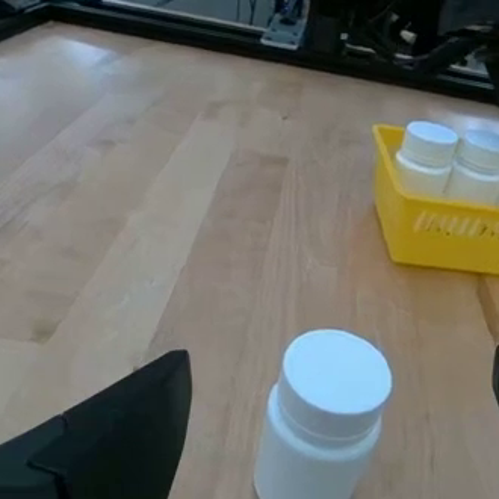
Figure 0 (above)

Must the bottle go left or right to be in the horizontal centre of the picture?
Left.
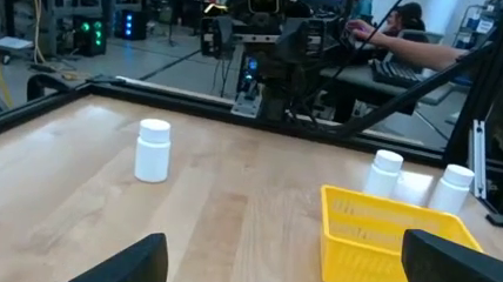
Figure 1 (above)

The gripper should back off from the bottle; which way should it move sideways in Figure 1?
Right.
